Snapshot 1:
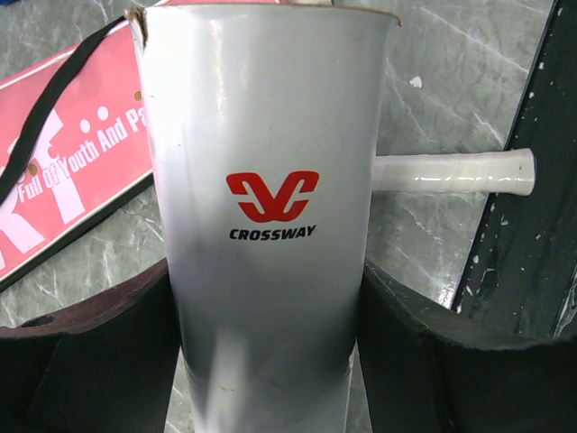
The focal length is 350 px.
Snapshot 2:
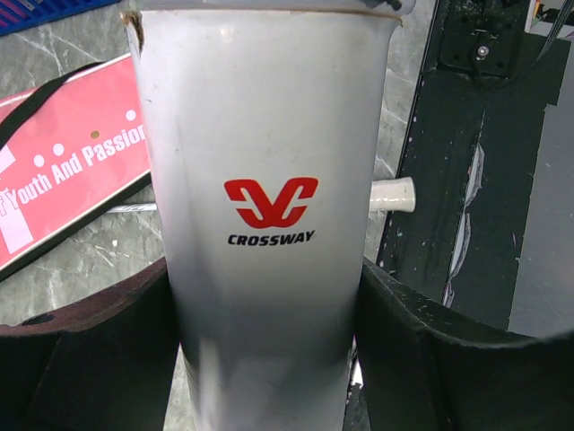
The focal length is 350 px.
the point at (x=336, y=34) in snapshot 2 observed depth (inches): 2.7
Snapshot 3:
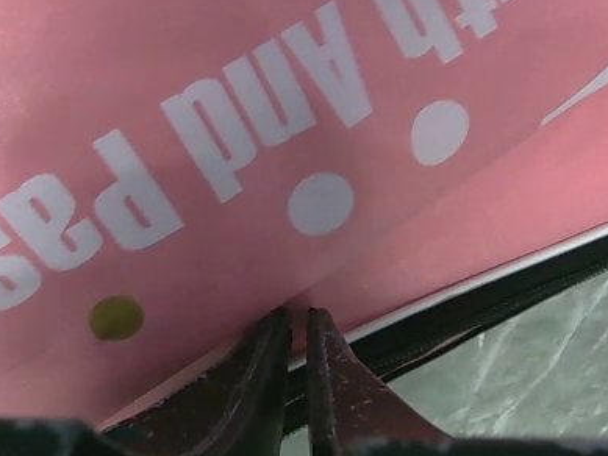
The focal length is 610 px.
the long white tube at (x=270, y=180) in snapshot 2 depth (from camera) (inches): 3.0
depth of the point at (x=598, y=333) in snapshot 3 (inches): 8.1
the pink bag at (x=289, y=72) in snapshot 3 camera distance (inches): 4.6
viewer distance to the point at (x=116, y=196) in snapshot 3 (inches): 4.6
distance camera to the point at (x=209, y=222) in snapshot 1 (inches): 3.2
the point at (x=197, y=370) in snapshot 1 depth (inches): 4.3
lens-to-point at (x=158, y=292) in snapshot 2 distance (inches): 4.1
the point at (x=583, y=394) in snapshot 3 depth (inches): 8.7
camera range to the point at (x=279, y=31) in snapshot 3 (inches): 4.5
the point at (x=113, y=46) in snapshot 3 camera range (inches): 4.2
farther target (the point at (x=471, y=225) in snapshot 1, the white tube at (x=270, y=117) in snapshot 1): point at (x=471, y=225) in snapshot 1
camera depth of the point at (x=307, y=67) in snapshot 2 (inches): 2.7
